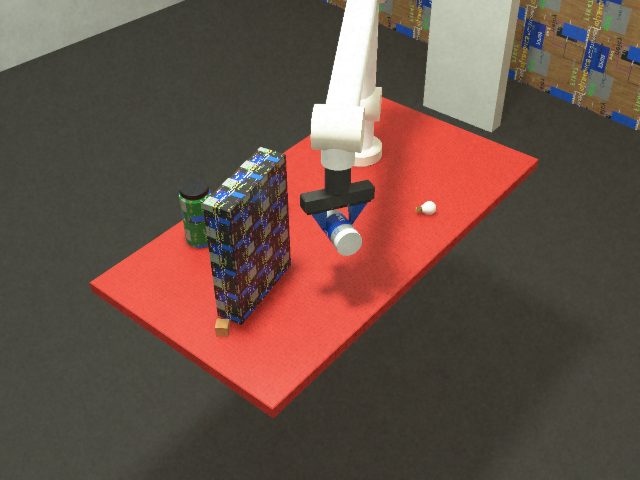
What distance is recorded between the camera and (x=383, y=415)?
2.465m

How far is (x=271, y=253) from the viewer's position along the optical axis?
160.8cm

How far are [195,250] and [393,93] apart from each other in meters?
2.383

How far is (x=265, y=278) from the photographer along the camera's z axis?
1.619m

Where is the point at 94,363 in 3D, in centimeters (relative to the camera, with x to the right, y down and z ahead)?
(-74.5, 40.8, 263.5)

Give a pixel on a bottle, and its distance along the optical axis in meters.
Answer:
(342, 233), 1.516 meters

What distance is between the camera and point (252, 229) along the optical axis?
1.498 metres

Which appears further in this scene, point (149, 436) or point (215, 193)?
point (149, 436)

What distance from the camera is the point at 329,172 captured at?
1.481 m

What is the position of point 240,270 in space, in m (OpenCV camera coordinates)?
(-0.150, 0.058, 1.505)

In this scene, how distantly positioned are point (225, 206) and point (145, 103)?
263.6 cm

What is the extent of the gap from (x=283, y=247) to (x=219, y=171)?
1857 mm

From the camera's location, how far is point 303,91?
3953 mm

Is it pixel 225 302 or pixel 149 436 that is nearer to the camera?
pixel 225 302

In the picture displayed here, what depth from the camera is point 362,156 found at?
1967 mm

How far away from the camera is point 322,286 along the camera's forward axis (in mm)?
1667

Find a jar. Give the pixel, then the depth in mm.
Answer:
(194, 211), 1688 mm

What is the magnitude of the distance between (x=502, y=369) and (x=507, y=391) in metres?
0.090

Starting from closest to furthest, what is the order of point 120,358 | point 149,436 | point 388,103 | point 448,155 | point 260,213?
1. point 260,213
2. point 448,155
3. point 388,103
4. point 149,436
5. point 120,358
